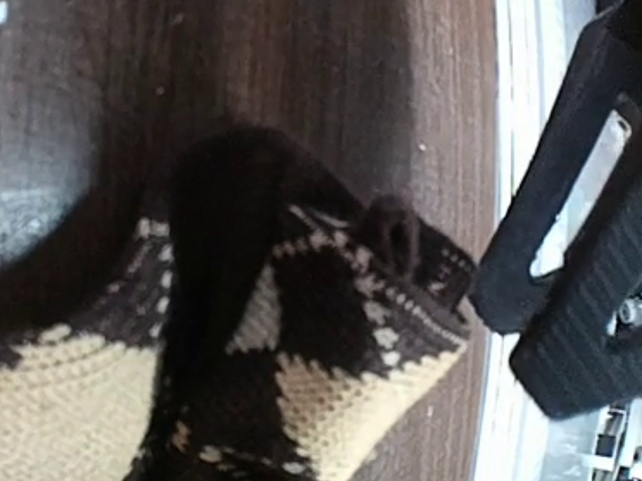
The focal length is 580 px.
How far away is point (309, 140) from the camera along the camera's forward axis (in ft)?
0.39

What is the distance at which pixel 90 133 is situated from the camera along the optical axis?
0.249 ft

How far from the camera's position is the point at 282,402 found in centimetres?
7.7

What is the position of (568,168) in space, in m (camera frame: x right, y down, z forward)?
(0.055, -0.016, 0.121)

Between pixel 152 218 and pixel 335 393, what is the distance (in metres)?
0.04

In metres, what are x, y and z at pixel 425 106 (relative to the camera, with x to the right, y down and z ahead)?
(0.031, -0.039, 0.167)

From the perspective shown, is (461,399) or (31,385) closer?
(31,385)

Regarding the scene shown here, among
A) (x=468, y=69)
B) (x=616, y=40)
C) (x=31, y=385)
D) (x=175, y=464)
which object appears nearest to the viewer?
(x=31, y=385)

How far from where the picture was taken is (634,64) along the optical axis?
117mm

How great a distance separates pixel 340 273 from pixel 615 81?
0.277ft

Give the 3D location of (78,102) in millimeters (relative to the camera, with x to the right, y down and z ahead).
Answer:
(-33, -19, 74)

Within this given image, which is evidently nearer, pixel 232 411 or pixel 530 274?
pixel 232 411

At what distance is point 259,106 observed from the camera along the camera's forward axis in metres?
0.11

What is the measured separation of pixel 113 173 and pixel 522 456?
11.40 inches

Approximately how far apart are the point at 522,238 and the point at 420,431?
83 mm

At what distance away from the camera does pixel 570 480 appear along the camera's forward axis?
19.39 inches

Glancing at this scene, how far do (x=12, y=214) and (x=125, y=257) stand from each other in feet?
0.05

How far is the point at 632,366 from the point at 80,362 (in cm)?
8.0

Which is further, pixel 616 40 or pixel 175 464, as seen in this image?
pixel 616 40

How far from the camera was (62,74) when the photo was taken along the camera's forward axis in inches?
2.80

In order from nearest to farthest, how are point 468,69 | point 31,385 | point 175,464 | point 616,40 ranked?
point 31,385, point 175,464, point 616,40, point 468,69

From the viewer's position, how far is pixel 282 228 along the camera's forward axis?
88mm

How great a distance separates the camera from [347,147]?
0.13 m
